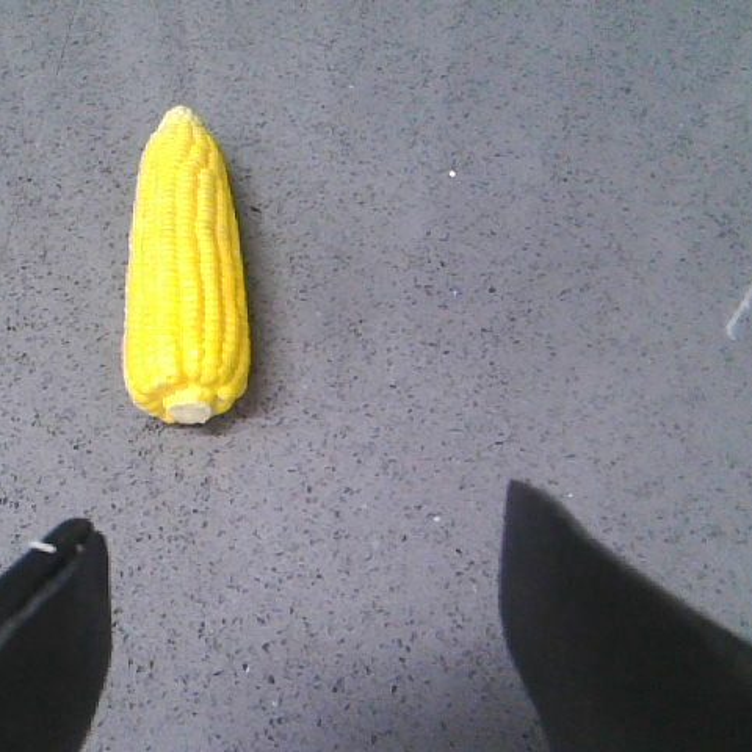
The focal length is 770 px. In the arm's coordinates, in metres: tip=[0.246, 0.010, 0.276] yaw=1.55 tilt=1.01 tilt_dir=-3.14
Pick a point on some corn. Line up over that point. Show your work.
Corn: pixel (185, 348)
Where the gripper would land: below the picture
Error right in the picture ≈ -0.052 m
Error up in the picture ≈ 0.138 m
Picture right, in the arm's axes = (cos(yaw), sin(yaw)) = (cos(1.55), sin(1.55)) = (0.021, 1.000)
Picture up, in the arm's axes = (-sin(yaw), cos(yaw)) = (-1.000, 0.021)
Move = error right × picture right + error up × picture up = -0.052 × (0.021, 1.000) + 0.138 × (-1.000, 0.021) = (-0.139, -0.049) m
Goal = tip + move = (0.246, 0.010) + (-0.139, -0.049) = (0.107, -0.039) m
Length of the move = √((-0.139)² + (-0.049)²) = 0.147 m
Lined up to begin with (within 0.02 m)? 0.147 ≥ 0.02, so no
